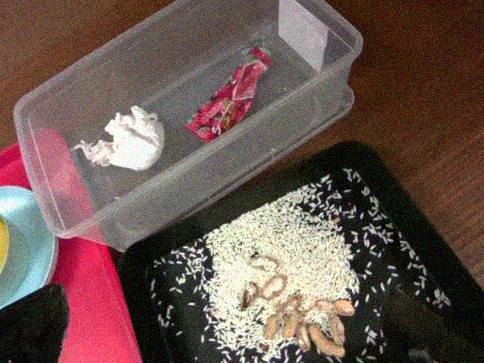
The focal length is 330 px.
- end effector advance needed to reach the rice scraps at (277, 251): 19 cm
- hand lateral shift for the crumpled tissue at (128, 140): 11 cm left
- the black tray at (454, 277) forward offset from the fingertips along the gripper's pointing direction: 14 cm
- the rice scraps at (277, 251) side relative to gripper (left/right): right
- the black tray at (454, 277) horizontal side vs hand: right
